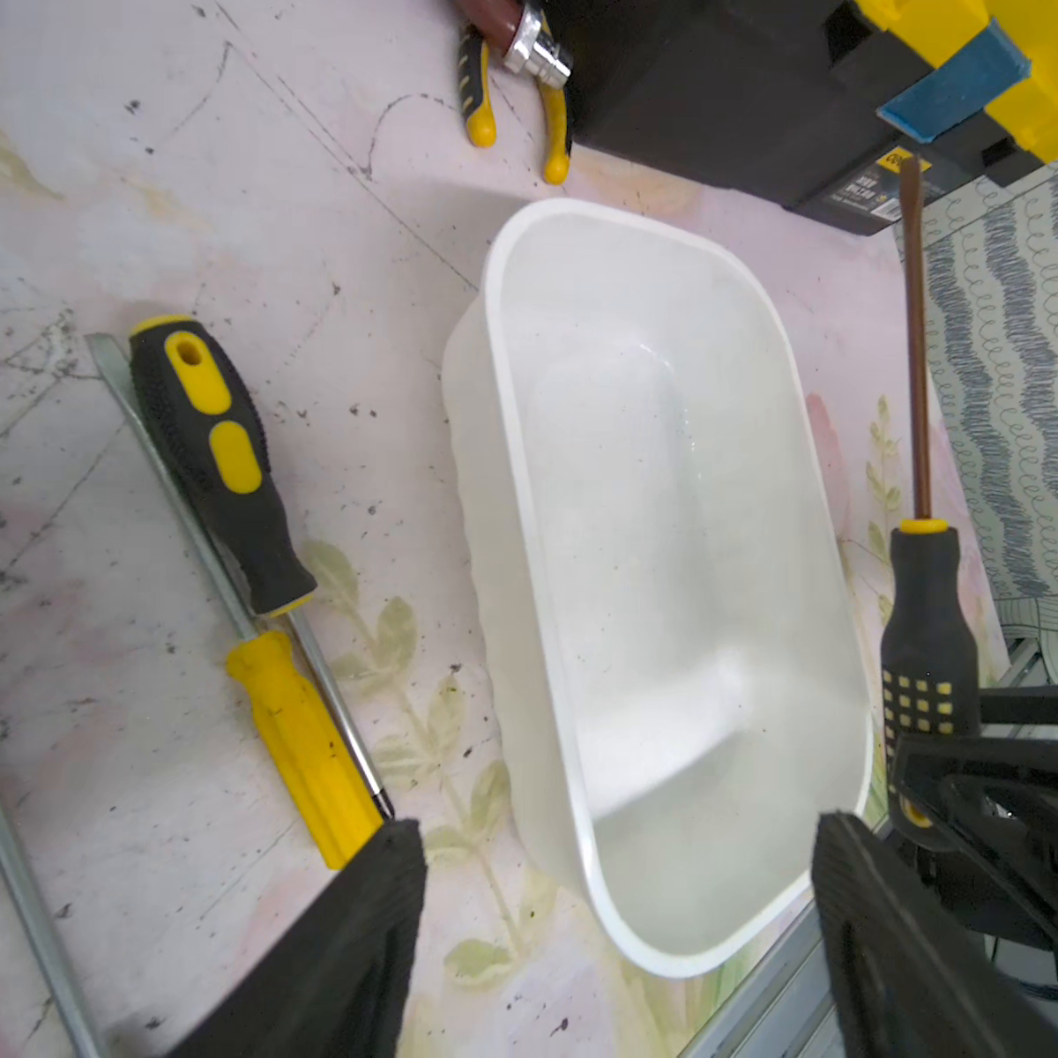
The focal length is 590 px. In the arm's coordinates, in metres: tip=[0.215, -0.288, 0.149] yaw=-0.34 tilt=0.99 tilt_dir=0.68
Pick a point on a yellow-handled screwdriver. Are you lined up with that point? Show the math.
Yellow-handled screwdriver: at (301, 741)
Where the gripper would land, going straight down: (368, 790)
Error right in the image ≈ -0.024 m
Error up in the image ≈ 0.014 m
Image right, in the arm's axes = (cos(yaw), sin(yaw)) = (cos(-0.34), sin(-0.34)) = (0.943, -0.333)
Image up, in the arm's axes = (-sin(yaw), cos(yaw)) = (0.333, 0.943)
Move = error right × image right + error up × image up = -0.024 × (0.943, -0.333) + 0.014 × (0.333, 0.943) = (-0.018, 0.021) m
Goal = tip + move = (0.215, -0.288) + (-0.018, 0.021) = (0.197, -0.267) m
Distance to move = √((-0.018)² + 0.021²) = 0.028 m
Lined up (within 0.02 m)? 0.028 ≥ 0.02, so no
